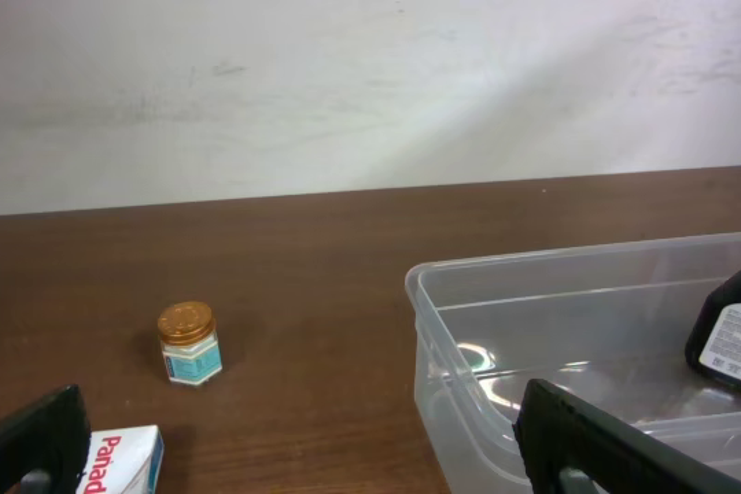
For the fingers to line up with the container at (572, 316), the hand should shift 181 millimetres to the right.
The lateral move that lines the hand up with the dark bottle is 275 millimetres to the right.
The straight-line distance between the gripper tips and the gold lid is 230 millimetres.
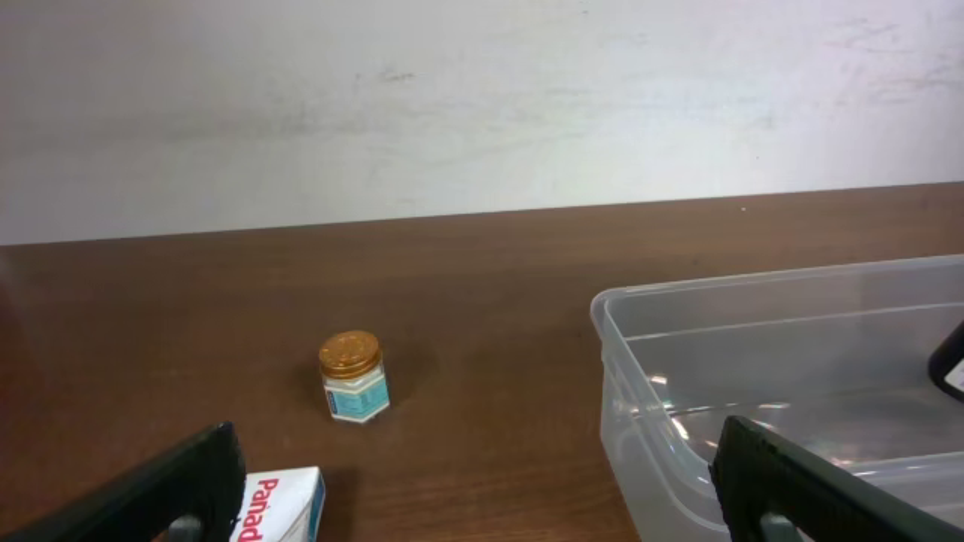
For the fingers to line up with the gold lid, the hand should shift 84 millimetres to the left.
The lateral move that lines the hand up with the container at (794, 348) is 196 millimetres to the right.
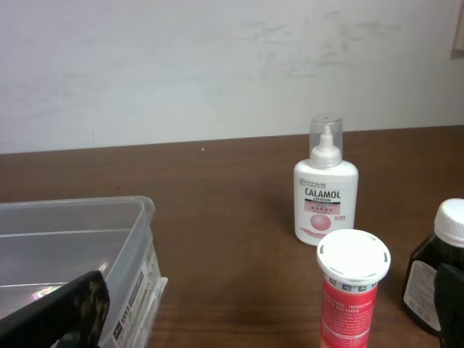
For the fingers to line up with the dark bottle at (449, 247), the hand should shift 129 millimetres to the right.
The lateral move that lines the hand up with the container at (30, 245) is 220 millimetres to the left.
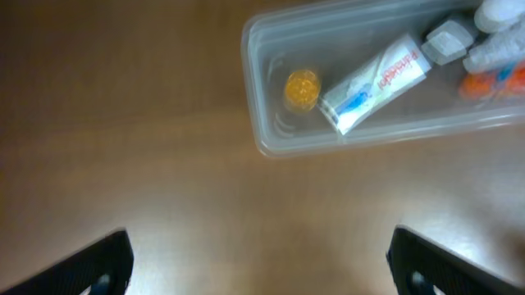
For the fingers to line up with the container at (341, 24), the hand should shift 85 millimetres to the right.
